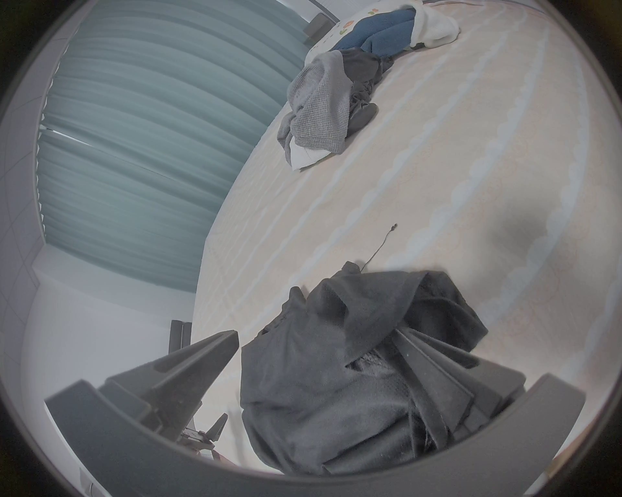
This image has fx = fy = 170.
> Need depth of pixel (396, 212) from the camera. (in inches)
5.9 in
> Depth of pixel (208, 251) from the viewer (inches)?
39.7 in
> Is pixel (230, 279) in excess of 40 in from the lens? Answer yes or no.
no
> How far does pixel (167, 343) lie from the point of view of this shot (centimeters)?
155.4 cm
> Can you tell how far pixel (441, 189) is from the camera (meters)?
0.121 m
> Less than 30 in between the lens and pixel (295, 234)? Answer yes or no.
yes
